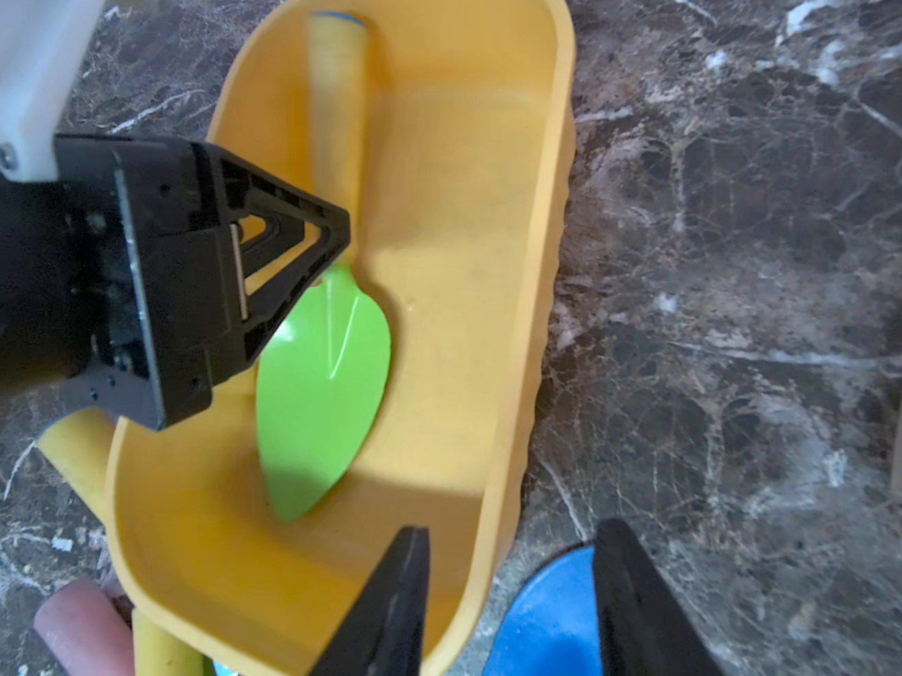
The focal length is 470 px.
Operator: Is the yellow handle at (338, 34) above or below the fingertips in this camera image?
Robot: The yellow handle at (338, 34) appears above the fingertips in the camera image.
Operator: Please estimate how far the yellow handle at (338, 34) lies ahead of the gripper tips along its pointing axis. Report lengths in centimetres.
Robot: 17.6 cm from the fingertips.
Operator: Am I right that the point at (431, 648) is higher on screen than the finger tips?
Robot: No.
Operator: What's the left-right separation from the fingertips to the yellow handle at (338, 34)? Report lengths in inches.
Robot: Just about 3.0 in to the left.
